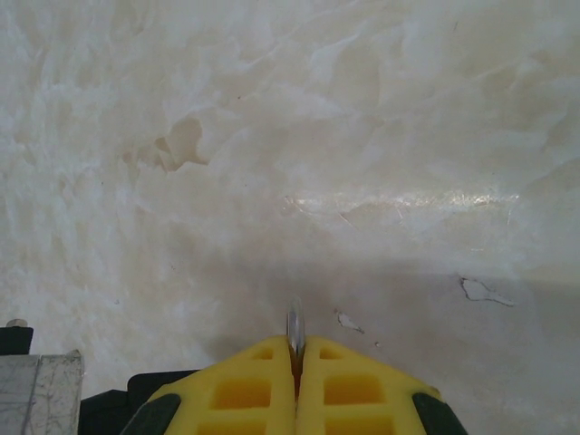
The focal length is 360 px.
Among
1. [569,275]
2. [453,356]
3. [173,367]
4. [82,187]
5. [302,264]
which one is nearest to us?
[569,275]

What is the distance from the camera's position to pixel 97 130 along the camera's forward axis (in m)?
0.244

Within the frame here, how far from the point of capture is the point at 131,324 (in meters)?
0.242

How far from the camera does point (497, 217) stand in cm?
11.3

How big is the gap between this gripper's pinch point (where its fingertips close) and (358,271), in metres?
0.058

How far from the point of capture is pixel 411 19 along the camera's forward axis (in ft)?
0.401

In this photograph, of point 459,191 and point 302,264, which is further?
point 302,264

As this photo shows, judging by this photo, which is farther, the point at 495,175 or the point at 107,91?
the point at 107,91

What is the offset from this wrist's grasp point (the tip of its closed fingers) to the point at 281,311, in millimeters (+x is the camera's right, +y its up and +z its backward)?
(-5, -7, -73)

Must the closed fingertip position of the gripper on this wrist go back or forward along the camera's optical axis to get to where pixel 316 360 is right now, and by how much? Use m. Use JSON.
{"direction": "back", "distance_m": 0.017}

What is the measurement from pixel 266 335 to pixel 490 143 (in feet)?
0.413

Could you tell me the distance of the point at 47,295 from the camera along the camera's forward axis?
0.318 metres

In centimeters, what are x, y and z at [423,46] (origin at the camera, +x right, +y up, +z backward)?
(4.6, 6.0, -12.1)

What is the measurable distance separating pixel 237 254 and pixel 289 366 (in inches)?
4.30

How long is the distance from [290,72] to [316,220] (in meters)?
0.064

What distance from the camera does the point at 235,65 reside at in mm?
169

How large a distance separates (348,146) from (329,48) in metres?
0.040

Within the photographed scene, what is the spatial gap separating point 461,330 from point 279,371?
8.0cm

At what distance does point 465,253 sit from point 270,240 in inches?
3.26

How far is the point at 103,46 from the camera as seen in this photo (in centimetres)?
23.1

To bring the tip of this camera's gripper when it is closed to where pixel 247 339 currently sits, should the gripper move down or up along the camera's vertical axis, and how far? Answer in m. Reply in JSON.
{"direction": "down", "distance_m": 0.025}

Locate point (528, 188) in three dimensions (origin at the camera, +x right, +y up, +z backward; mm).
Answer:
(73, 10, -108)

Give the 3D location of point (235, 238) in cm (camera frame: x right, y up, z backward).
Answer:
(-2.8, -0.9, -17.9)

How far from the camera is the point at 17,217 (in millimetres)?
342

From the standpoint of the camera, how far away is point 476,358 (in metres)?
0.120

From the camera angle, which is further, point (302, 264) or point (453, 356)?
point (302, 264)

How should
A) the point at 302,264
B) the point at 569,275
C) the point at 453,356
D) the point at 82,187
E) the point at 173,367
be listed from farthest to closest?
1. the point at 82,187
2. the point at 173,367
3. the point at 302,264
4. the point at 453,356
5. the point at 569,275
